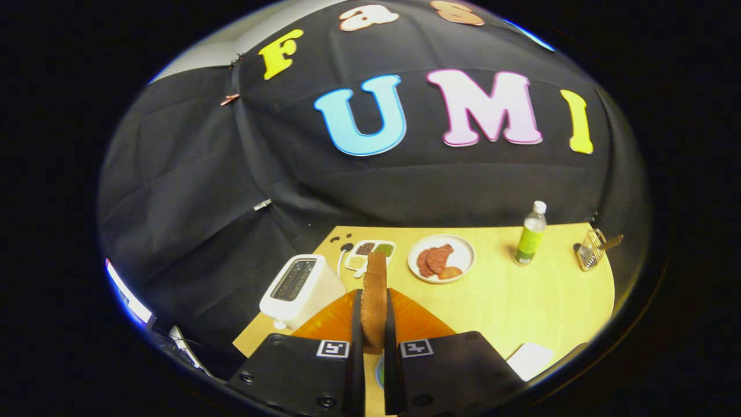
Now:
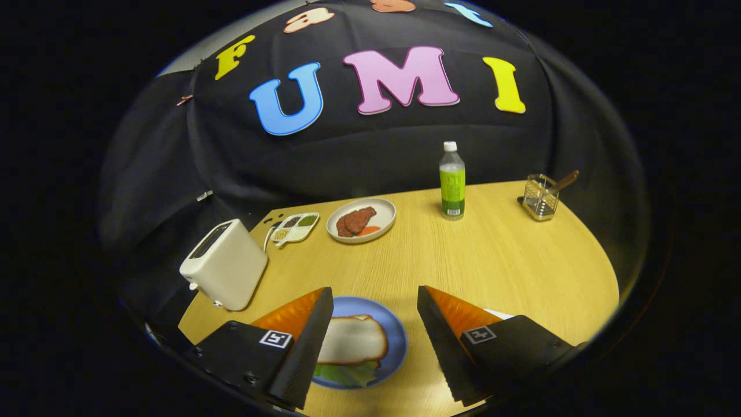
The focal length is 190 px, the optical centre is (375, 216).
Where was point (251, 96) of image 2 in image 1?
[317, 105]
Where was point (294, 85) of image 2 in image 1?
[370, 99]
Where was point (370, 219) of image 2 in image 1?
[448, 257]
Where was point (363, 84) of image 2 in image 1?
[451, 111]
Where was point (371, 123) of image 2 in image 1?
[455, 155]
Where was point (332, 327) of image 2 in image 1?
hidden
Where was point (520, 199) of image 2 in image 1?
[575, 247]
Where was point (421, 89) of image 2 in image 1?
[508, 124]
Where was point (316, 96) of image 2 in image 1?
[398, 116]
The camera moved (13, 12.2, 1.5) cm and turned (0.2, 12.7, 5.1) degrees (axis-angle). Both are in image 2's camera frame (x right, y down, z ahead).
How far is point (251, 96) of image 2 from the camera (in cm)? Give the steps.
In image 1: (317, 105)
Lens distortion: too large to triangulate
Depth by eye ≈ 50.7 cm
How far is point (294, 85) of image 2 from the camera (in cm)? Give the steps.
In image 1: (370, 99)
Lens distortion: too large to triangulate
Depth by eye ≈ 49.1 cm
